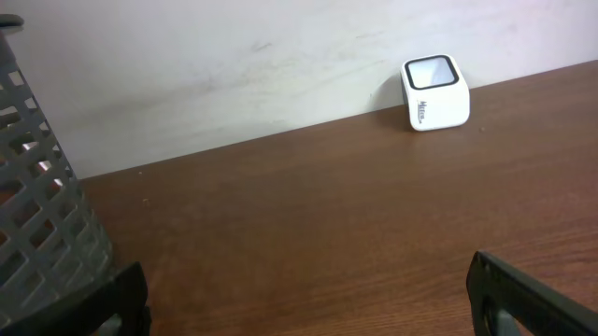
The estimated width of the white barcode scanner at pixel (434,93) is 3.6 inches.
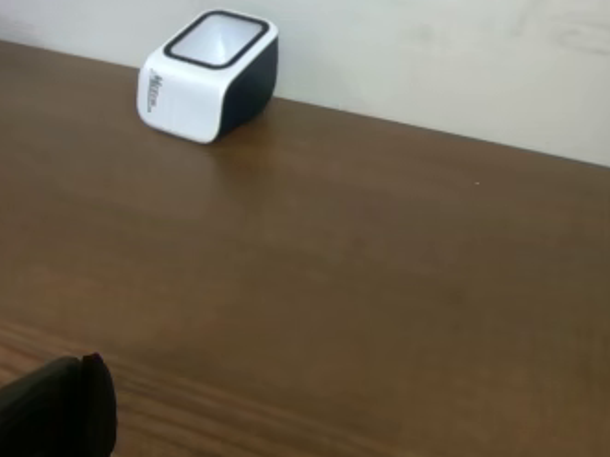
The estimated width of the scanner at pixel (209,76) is 4.9 inches.
